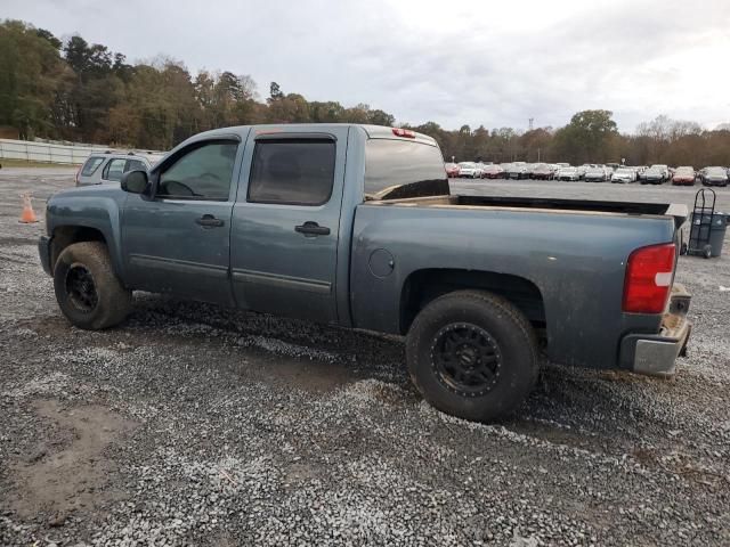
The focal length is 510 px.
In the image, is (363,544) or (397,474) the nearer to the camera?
(363,544)

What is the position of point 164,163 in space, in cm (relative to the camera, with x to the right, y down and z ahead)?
(-172, -94, 439)

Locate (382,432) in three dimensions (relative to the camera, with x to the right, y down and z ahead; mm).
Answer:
(107, 964, 3100)

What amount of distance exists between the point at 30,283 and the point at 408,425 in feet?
18.4

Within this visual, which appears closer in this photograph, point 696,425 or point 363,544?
point 363,544

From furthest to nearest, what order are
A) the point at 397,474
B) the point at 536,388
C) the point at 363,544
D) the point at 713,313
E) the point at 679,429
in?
the point at 713,313 → the point at 536,388 → the point at 679,429 → the point at 397,474 → the point at 363,544

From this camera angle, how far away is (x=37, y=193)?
781 inches

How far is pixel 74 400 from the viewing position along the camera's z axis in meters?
3.41

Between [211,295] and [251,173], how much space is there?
41.3 inches

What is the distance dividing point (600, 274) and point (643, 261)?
0.72ft

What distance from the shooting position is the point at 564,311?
291 centimetres

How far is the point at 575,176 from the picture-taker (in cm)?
5519

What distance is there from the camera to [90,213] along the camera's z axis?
4.73m

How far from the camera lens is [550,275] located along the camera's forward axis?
2896 mm

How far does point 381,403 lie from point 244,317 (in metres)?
2.27

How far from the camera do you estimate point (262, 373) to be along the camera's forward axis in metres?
3.91

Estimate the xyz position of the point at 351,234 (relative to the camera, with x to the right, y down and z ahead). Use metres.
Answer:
(-0.09, -0.27, 3.48)

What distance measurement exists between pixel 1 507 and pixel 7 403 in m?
1.16

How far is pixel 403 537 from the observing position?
7.34 ft

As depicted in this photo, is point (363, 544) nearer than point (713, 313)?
Yes

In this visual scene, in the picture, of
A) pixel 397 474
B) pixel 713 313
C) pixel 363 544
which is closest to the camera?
pixel 363 544

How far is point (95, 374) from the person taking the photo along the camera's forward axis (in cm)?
383

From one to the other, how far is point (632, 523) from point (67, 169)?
47764 mm
